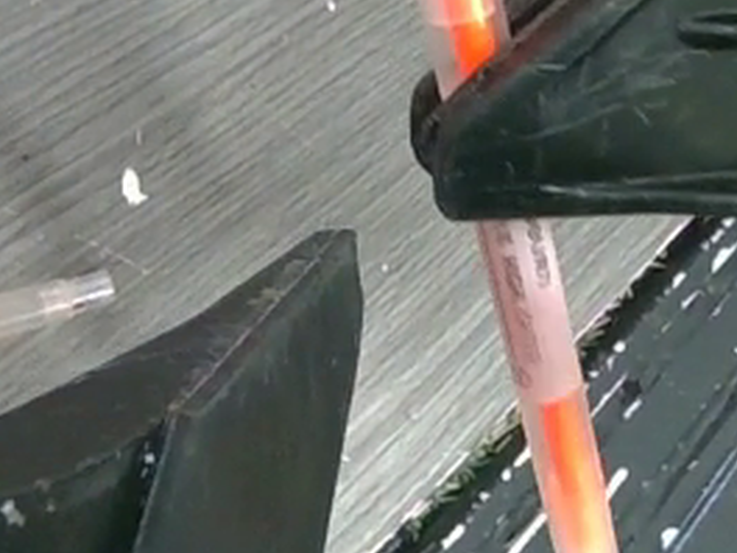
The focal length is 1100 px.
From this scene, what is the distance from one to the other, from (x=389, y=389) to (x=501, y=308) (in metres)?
0.165

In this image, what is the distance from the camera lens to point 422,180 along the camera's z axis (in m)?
0.327

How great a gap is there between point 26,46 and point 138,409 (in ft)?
0.689

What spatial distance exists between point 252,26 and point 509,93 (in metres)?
0.194

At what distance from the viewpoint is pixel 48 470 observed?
7.7cm

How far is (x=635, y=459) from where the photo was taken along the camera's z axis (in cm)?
34.9

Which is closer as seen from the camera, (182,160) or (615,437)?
(182,160)

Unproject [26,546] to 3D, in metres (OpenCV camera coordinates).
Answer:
(-0.018, 0.014, 0.064)

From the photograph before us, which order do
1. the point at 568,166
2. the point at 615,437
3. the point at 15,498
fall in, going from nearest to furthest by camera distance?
the point at 15,498, the point at 568,166, the point at 615,437

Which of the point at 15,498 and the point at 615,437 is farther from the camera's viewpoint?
the point at 615,437

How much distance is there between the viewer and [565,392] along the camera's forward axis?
15.6 centimetres

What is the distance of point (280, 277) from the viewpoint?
0.425 ft

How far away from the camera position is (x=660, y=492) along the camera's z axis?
351 millimetres

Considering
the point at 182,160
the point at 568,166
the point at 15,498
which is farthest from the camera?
the point at 182,160

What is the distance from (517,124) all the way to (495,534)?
8.50 inches

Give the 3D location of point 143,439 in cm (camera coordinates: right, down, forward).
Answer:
(-1.6, 1.1, 8.5)

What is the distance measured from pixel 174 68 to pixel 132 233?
4.5cm

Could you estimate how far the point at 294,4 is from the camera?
31.5cm

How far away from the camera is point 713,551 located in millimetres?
355

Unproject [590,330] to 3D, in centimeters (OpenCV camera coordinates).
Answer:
(7.1, 1.8, 34.9)

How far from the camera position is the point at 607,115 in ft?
0.427

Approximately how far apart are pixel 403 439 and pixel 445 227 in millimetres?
62

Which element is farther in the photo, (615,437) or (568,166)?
(615,437)
